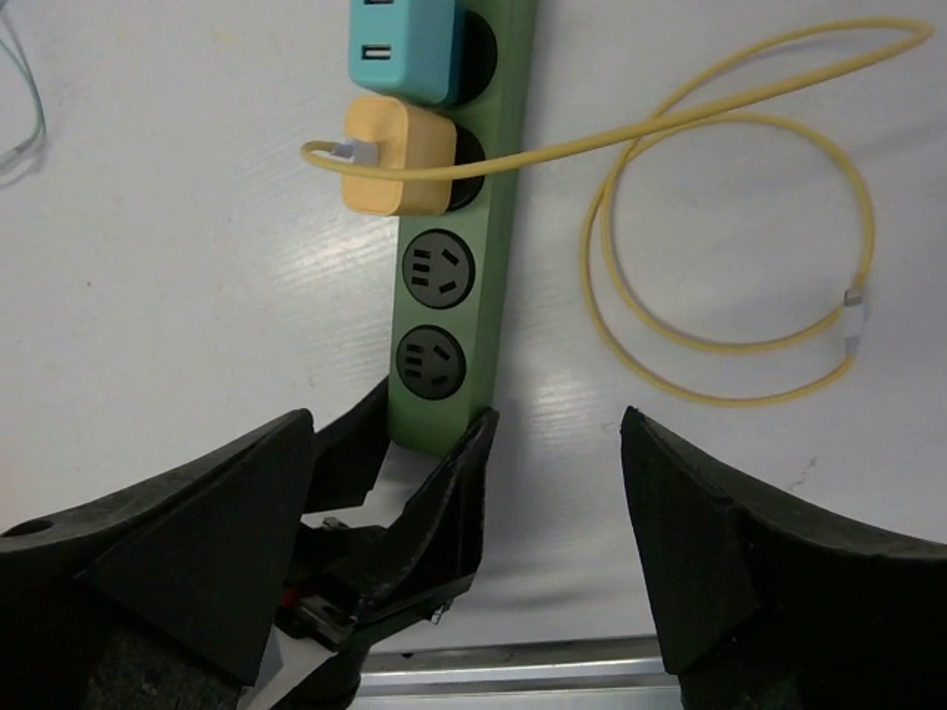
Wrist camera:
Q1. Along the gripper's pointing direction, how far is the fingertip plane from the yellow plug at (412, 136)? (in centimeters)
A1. For the fingertips to be even with the yellow plug at (412, 136), the arm must advance 11.4cm.

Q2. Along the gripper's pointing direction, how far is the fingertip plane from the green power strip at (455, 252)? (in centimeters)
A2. For the fingertips to be even with the green power strip at (455, 252), the arm must advance 11.5cm.

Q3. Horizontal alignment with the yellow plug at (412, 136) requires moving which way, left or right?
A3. The yellow plug at (412, 136) is positioned to the gripper's left.

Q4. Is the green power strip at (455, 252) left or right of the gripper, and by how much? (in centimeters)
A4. Taken left-right from the claw, the green power strip at (455, 252) is located 0.9cm left.

